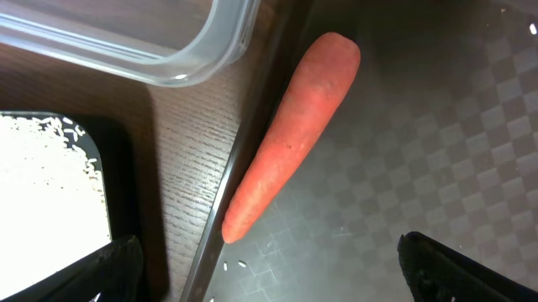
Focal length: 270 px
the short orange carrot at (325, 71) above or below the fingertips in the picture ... Above
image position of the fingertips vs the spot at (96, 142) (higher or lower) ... Lower
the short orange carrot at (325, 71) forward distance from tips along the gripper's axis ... 6.8cm
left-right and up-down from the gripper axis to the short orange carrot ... Right by 2.8cm, up by 4.8cm
